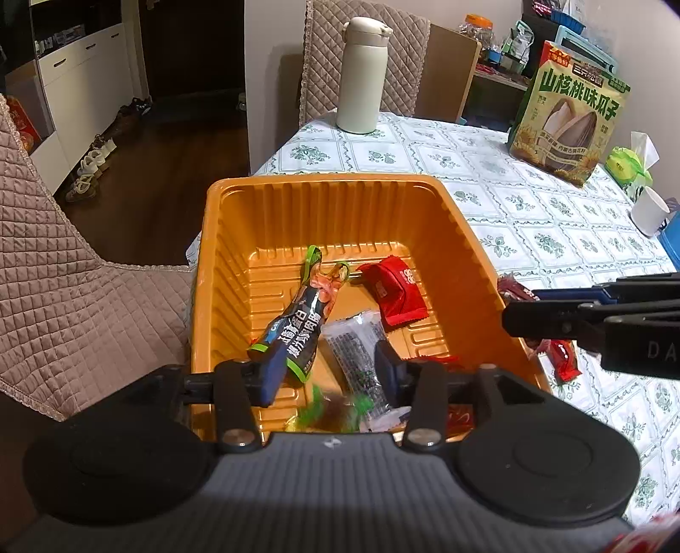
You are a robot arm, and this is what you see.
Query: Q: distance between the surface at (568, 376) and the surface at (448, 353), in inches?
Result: 5.1 in.
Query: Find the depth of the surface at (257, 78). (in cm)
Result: 112.6 cm.
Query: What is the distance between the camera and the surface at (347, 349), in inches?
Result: 8.5 in.
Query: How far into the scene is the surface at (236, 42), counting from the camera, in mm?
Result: 2032 mm.
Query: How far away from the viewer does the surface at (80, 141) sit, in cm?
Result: 146.9 cm.
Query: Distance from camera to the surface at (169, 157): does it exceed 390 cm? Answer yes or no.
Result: No.
